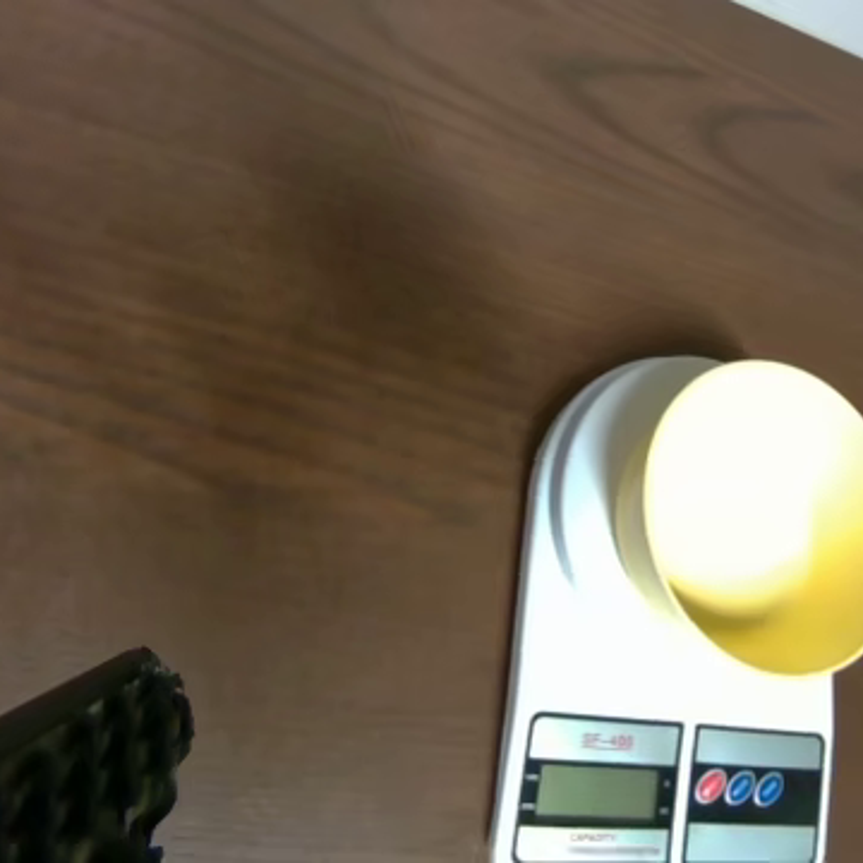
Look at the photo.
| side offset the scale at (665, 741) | Right 2 inches. |
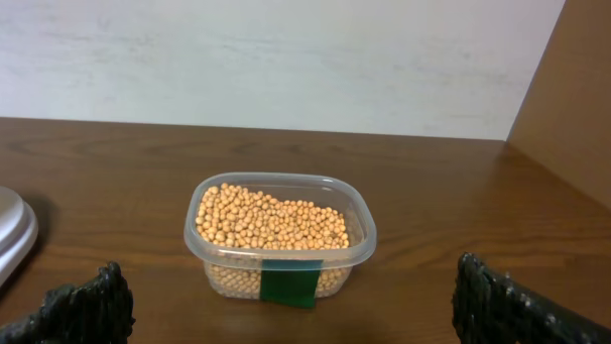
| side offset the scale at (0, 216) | Left 10 inches. |
